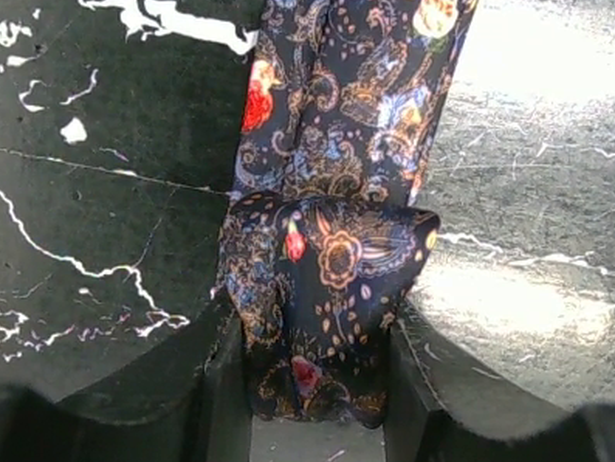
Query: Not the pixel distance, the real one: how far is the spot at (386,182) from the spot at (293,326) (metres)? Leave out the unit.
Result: 0.044
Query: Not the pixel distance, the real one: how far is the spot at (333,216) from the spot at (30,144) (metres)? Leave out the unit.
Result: 0.097
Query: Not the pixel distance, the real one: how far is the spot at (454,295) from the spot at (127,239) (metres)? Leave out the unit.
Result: 0.095
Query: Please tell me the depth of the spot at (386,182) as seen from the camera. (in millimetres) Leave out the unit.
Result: 142
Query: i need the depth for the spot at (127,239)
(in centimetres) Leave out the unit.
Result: 17.4
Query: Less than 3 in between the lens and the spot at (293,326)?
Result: no
